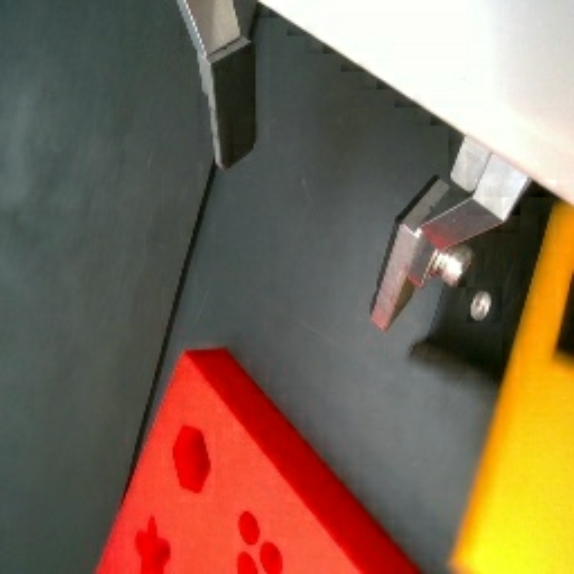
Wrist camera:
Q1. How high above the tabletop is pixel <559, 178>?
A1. about 0.173 metres

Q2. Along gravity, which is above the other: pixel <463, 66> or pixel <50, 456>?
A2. pixel <463, 66>

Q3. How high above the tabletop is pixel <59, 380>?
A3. about 0.066 metres

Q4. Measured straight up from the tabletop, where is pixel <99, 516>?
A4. about 0.019 metres

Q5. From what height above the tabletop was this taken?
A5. about 0.248 metres

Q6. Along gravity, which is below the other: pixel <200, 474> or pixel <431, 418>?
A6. pixel <431, 418>

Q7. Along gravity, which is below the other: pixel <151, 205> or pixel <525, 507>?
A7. pixel <151, 205>

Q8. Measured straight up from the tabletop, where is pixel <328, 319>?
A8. about 0.000 metres

